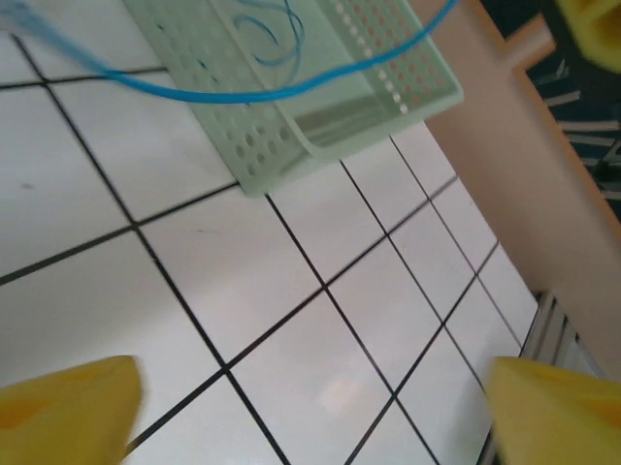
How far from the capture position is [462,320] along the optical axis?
0.385 metres

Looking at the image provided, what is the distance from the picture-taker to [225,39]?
0.222 meters

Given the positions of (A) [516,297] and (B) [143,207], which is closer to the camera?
(B) [143,207]

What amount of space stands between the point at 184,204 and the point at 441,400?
10.35 inches

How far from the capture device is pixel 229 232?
0.859ft

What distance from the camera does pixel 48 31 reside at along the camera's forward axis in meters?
0.236

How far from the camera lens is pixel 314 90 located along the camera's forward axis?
372mm

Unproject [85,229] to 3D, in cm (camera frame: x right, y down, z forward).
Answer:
(-12.2, -0.3, 20.9)

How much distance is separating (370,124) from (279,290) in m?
0.223

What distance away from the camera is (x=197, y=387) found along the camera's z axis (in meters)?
0.213

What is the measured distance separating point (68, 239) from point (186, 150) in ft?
0.321

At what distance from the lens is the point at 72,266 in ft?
0.651

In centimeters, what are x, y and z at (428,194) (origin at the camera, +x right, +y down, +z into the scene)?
(13.6, -4.6, 43.4)

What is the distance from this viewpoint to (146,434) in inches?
7.52

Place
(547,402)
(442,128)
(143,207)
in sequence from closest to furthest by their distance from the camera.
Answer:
1. (547,402)
2. (143,207)
3. (442,128)

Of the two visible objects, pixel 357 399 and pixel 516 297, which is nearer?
pixel 357 399

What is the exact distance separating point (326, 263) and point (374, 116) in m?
0.196
